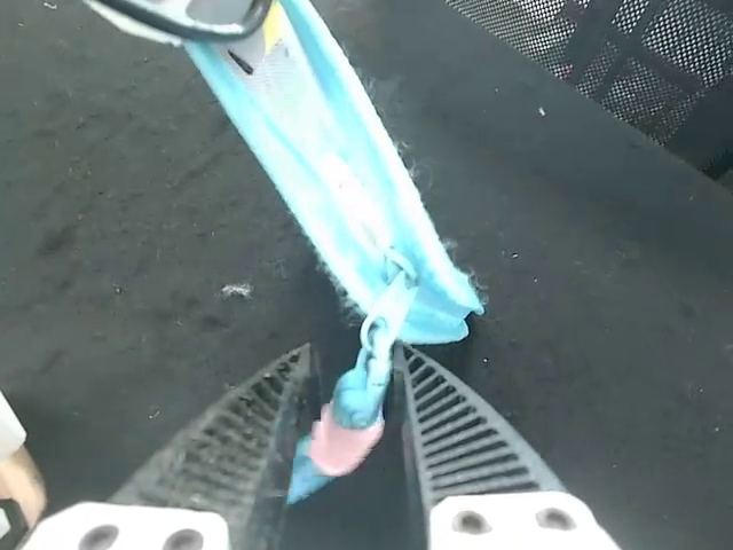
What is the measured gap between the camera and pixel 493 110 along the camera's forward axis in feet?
1.412

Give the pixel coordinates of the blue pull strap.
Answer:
(364, 384)

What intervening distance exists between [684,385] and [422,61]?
0.321 metres

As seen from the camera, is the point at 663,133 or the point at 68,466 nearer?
the point at 68,466

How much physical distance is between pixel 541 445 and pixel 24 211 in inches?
12.79

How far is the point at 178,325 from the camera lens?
0.281 metres

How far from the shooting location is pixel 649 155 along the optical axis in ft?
1.401

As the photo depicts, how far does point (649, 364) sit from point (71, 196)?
0.366 m

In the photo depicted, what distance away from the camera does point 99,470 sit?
0.776 feet

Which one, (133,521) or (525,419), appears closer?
(133,521)

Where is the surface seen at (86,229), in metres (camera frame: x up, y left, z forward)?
(0.023, 0.162, 0.309)

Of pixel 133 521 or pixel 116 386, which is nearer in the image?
pixel 133 521

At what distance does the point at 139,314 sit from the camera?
0.926 feet

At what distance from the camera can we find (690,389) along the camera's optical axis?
30.7 cm

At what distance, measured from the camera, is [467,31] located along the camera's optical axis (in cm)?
49.4

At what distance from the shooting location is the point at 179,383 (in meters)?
0.263

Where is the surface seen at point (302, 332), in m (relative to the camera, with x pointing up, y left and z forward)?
(-0.036, 0.032, 0.290)

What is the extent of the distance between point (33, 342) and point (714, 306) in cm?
41.1
